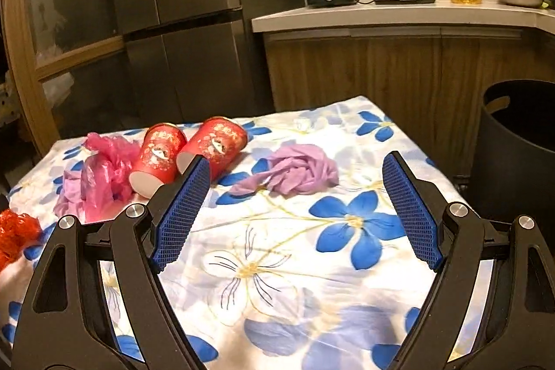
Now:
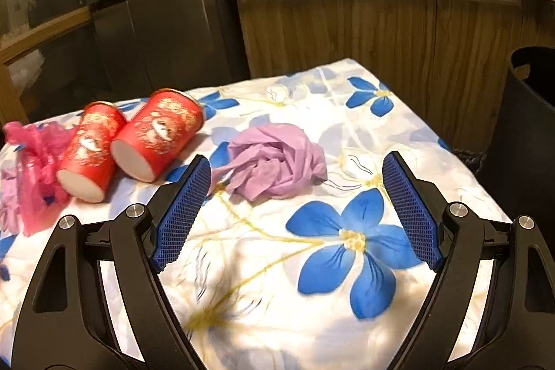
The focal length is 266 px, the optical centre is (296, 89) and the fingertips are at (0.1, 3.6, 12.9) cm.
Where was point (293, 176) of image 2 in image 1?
[314, 178]
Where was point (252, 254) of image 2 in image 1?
[285, 228]
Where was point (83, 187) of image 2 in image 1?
[150, 187]
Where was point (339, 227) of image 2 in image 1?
[345, 213]
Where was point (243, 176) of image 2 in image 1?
[279, 179]
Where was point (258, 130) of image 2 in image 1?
[289, 148]
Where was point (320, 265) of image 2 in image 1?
[331, 234]
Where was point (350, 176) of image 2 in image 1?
[355, 182]
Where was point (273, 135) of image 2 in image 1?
[300, 151]
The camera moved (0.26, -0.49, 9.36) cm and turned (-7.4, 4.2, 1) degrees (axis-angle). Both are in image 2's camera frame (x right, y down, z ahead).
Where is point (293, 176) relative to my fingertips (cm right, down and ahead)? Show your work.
In image 1: (314, 178)
Lens distortion: small
Without the rotation = (314, 178) rotated by (7.4, -4.2, -1) degrees = (295, 141)
Parallax in y = 141 - 176 = -35 px
Pixels from centre = 141 - 89 = 52 px
Depth = (focal length * move down - pixels from centre * move ahead) / parallax = (266 * (-0.49) - 52 * 9.36) / (-35) = (-130.34 - 486.72) / (-35) = -617.06 / (-35) = 17.6 cm
Right of the camera: about -0.2 cm
Down from the camera: about 6.0 cm
From the fingertips = (right, down, depth) - fingertips = (-0.2, 6.0, 17.6) - (0.1, 3.6, 12.9) = (-0.3, 2.4, 4.7) cm
Would closing now pinch that exact spot? no
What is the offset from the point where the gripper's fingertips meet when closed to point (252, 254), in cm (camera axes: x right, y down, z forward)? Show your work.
In image 1: (285, 228)
Lens distortion: too large to triangulate
Estimated depth: about 14.3 cm
Right of the camera: about -2.8 cm
Down from the camera: about 10.5 cm
From the fingertips = (right, down, depth) - fingertips = (-2.8, 10.5, 14.3) - (0.1, 3.6, 12.9) = (-2.9, 6.9, 1.4) cm
Would closing now pinch that exact spot? no
